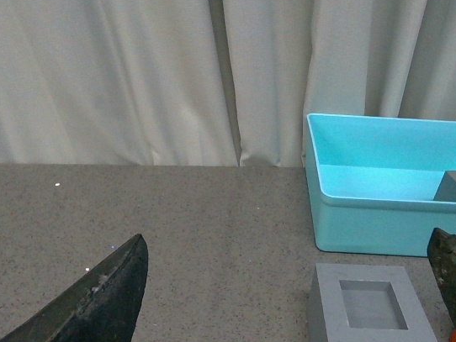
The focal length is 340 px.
left or right from the gripper to the square-recess cube at (368, 326):
right
the square-recess cube at (368, 326) ahead of fingertips along the gripper's axis (metres):
0.113
Aim at the square-recess cube at (368, 326) image vertical direction:
down
